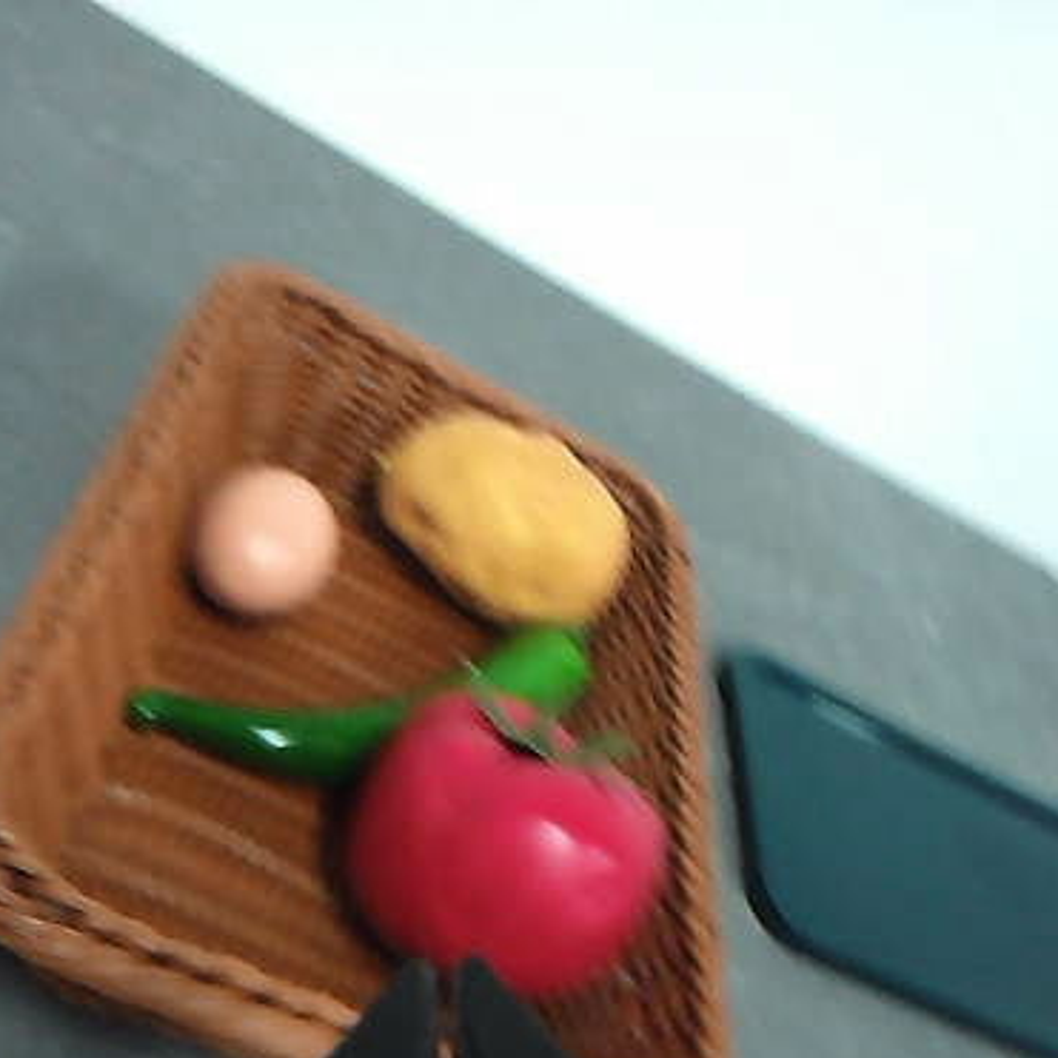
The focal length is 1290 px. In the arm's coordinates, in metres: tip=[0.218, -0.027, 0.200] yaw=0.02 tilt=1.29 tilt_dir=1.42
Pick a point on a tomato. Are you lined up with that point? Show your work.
Tomato: at (500, 851)
Spot straight below the gripper: below the picture
Offset right in the picture ≈ 0.070 m
Offset up in the picture ≈ 0.133 m
Picture right, in the arm's axes = (cos(yaw), sin(yaw)) = (cos(0.02), sin(0.02)) = (1.000, 0.020)
Picture up, in the arm's axes = (-sin(yaw), cos(yaw)) = (-0.020, 1.000)
Move = offset right * picture right + offset up * picture up = 0.070 * (1.000, 0.020) + 0.133 * (-0.020, 1.000) = (0.067, 0.134) m
Target = tip + move = (0.218, -0.027) + (0.067, 0.134) = (0.285, 0.107) m
Length of the move = sqrt(0.067^2 + 0.134^2) = 0.150 m
Lined up (within 0.02 m)? 0.150 >= 0.02, so no
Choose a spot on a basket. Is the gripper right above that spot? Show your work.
Basket: at (115, 828)
Spot straight below the gripper: below the picture
Offset right in the picture ≈ -0.007 m
Offset up in the picture ≈ 0.157 m
Picture right, in the arm's axes = (cos(yaw), sin(yaw)) = (cos(0.02), sin(0.02)) = (1.000, 0.020)
Picture up, in the arm's axes = (-sin(yaw), cos(yaw)) = (-0.020, 1.000)
Move = offset right * picture right + offset up * picture up = -0.007 * (1.000, 0.020) + 0.157 * (-0.020, 1.000) = (-0.010, 0.157) m
Target = tip + move = (0.218, -0.027) + (-0.010, 0.157) = (0.208, 0.130) m
Length of the move = sqrt((-0.010)^2 + 0.157^2) = 0.157 m
Lined up (within 0.02 m)? 0.157 >= 0.02, so no
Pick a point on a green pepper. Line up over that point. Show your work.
Green pepper: at (343, 717)
Spot straight below the gripper: below the picture
Offset right in the picture ≈ 0.042 m
Offset up in the picture ≈ 0.202 m
Picture right, in the arm's axes = (cos(yaw), sin(yaw)) = (cos(0.02), sin(0.02)) = (1.000, 0.020)
Picture up, in the arm's axes = (-sin(yaw), cos(yaw)) = (-0.020, 1.000)
Move = offset right * picture right + offset up * picture up = 0.042 * (1.000, 0.020) + 0.202 * (-0.020, 1.000) = (0.038, 0.203) m
Target = tip + move = (0.218, -0.027) + (0.038, 0.203) = (0.256, 0.176) m
Length of the move = sqrt(0.038^2 + 0.203^2) = 0.207 m
Lined up before the move (within 0.02 m)? 0.207 >= 0.02, so no
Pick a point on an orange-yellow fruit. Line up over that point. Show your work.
Orange-yellow fruit: at (500, 517)
Spot straight below the gripper: below the picture
Offset right in the picture ≈ 0.077 m
Offset up in the picture ≈ 0.286 m
Picture right, in the arm's axes = (cos(yaw), sin(yaw)) = (cos(0.02), sin(0.02)) = (1.000, 0.020)
Picture up, in the arm's axes = (-sin(yaw), cos(yaw)) = (-0.020, 1.000)
Move = offset right * picture right + offset up * picture up = 0.077 * (1.000, 0.020) + 0.286 * (-0.020, 1.000) = (0.071, 0.288) m
Target = tip + move = (0.218, -0.027) + (0.071, 0.288) = (0.289, 0.261) m
Length of the move = sqrt(0.071^2 + 0.288^2) = 0.297 m
Lined up before the move (within 0.02 m)? 0.297 >= 0.02, so no
